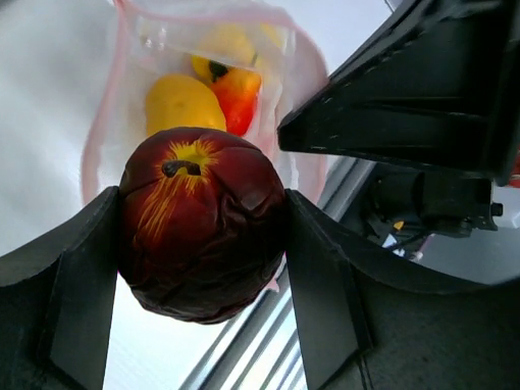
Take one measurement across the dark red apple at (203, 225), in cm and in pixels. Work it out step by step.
Physical span ≈ 6.7 cm
Opposite edges: (203, 128), (203, 324)
Span in the image = 324 − 128 = 196 px
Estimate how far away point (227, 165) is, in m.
0.130
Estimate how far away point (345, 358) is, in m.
0.079
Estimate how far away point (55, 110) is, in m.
0.346
